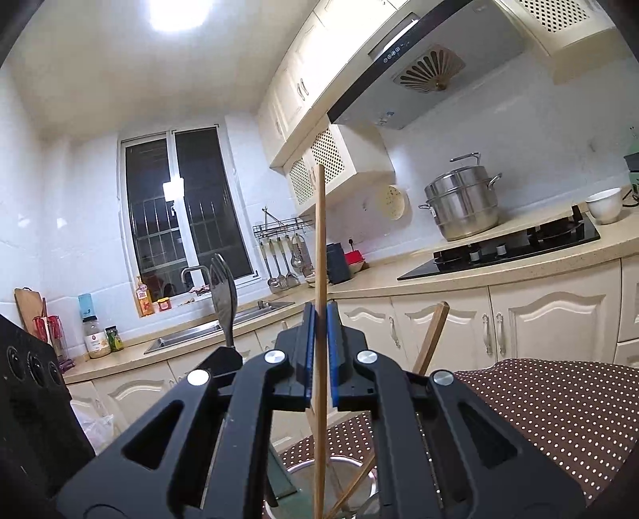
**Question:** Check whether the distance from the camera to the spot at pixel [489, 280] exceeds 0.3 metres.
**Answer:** Yep.

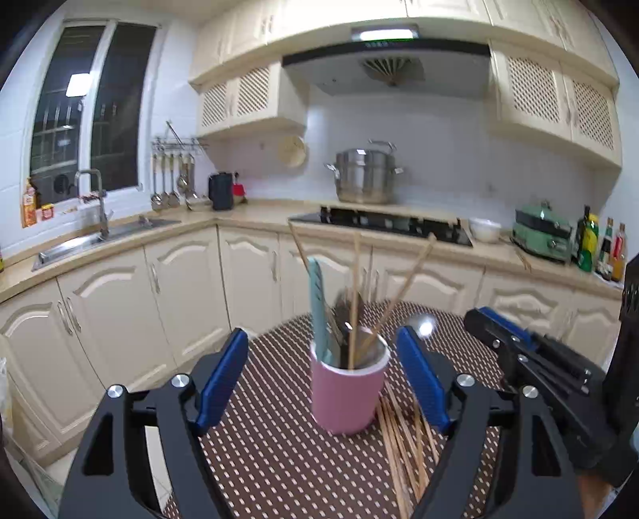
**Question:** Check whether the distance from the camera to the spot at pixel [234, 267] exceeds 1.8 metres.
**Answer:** Nope.

